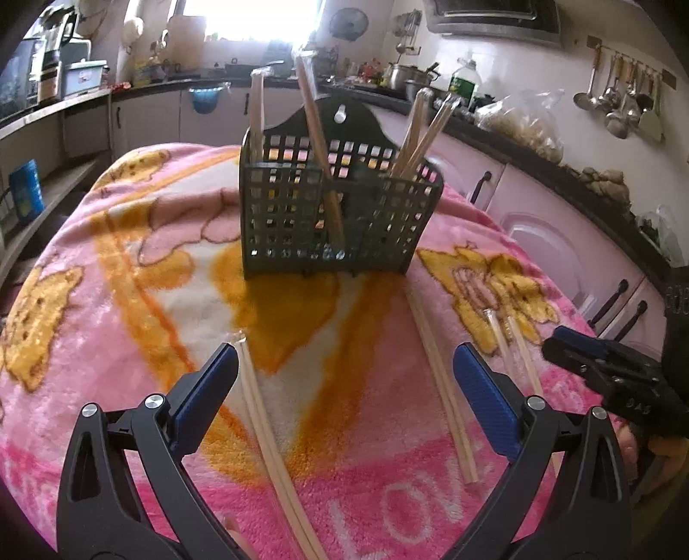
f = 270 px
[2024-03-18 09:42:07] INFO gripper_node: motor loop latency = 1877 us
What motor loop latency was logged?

1877 us

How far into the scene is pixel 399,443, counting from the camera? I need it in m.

approximately 0.148 meters

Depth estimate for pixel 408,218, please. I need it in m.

approximately 0.245 meters

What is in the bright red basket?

The basket is dark, not red; it holds chopsticks.

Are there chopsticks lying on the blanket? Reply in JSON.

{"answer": "yes"}

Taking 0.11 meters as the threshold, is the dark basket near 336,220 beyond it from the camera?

yes

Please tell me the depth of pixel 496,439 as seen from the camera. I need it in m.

approximately 0.065 meters

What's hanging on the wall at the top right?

Kitchen utensils

